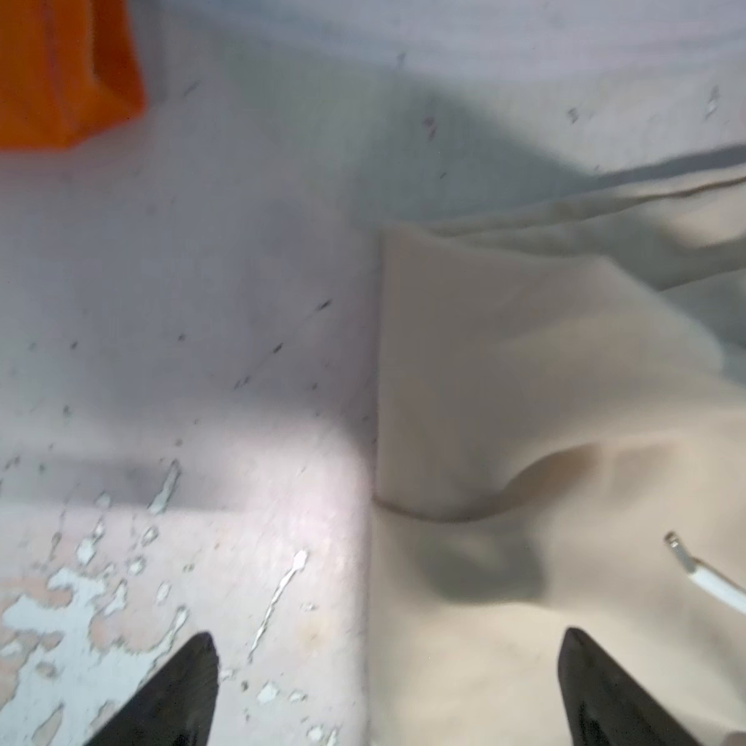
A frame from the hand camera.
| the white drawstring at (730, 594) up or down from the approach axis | down |
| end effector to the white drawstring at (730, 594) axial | 0.032m |
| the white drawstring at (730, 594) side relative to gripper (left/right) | right |
